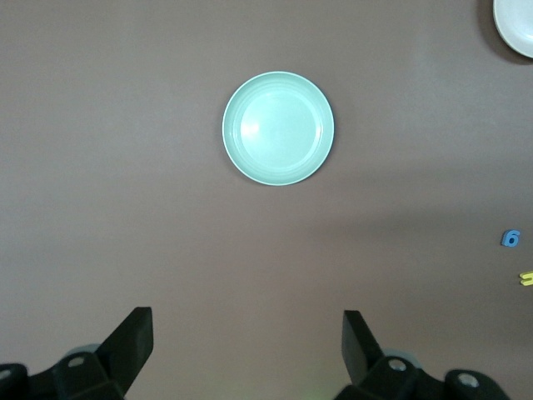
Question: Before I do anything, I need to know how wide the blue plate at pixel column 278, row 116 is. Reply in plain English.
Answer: Something like 19.8 cm.

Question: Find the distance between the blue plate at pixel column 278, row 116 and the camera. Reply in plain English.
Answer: About 59.1 cm.

